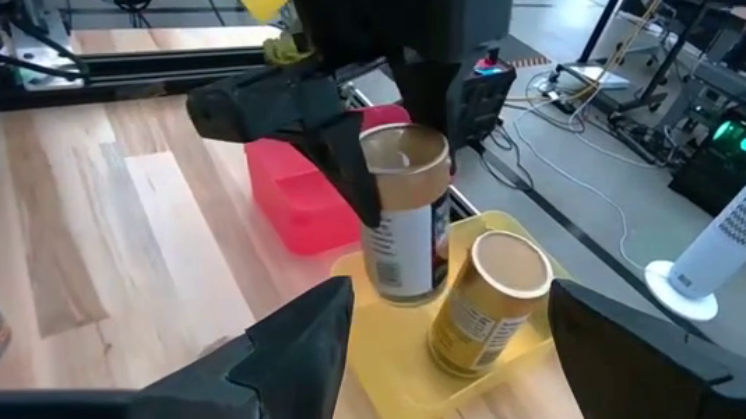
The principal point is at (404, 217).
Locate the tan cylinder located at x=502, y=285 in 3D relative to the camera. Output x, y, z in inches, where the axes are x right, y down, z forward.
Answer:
2.3, 1.7, 11.6
